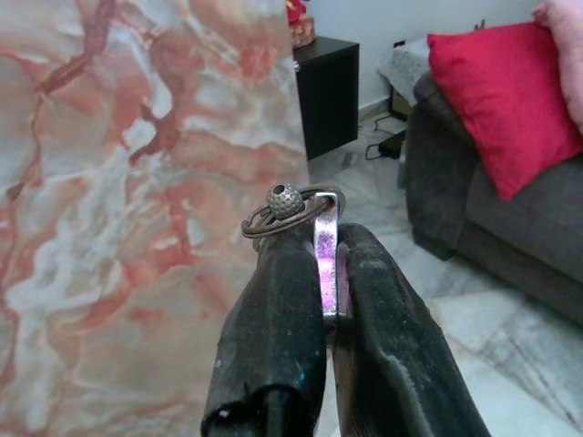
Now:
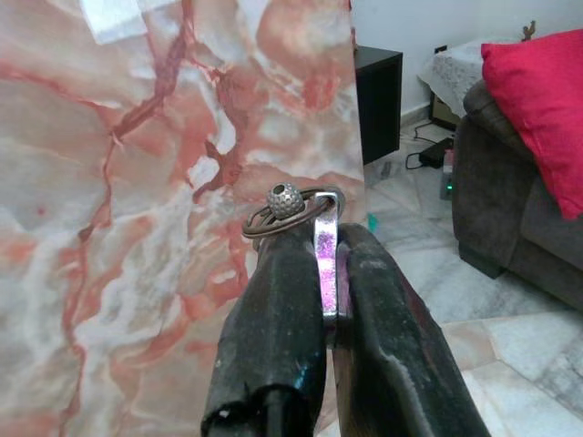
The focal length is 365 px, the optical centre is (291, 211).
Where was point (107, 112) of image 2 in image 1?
[33, 67]
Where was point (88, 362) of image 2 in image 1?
[23, 328]
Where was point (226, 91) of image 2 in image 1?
[160, 54]
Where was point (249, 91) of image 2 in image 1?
[183, 56]
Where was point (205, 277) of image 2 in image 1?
[146, 242]
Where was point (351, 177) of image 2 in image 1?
[291, 148]
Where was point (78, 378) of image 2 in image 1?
[12, 344]
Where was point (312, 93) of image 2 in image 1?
[249, 62]
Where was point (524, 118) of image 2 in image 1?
[465, 105]
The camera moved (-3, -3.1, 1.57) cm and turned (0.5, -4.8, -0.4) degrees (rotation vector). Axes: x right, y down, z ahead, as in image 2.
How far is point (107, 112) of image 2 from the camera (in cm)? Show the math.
In image 1: (33, 67)
Lens distortion: small
Without the rotation = (33, 67) rotated by (-0.5, 4.8, 0.4) degrees = (78, 77)
Parallax in y = 77 − 112 = -35 px
Pixels from centre = 77 − 211 = -134 px
Depth = (focal length × move down − pixels from centre × move ahead) / parallax = (365 × (-3.1) − (-134) × 1.57) / (-35) = (-1131.5 − (-210.38)) / (-35) = -921.12 / (-35) = 26.3 cm
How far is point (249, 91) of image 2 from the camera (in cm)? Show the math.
In image 1: (183, 56)
Lens distortion: small
Without the rotation = (183, 56) rotated by (-0.5, 4.8, 0.4) degrees = (217, 62)
Parallax in x = 217 − 249 = -32 px
Pixels from centre = 217 − 291 = -74 px
Depth = (focal length × move right − pixels from centre × move ahead) / parallax = (365 × (-3) − (-74) × 1.57) / (-32) = (-1095 − (-116.18)) / (-32) = -978.82 / (-32) = 30.6 cm
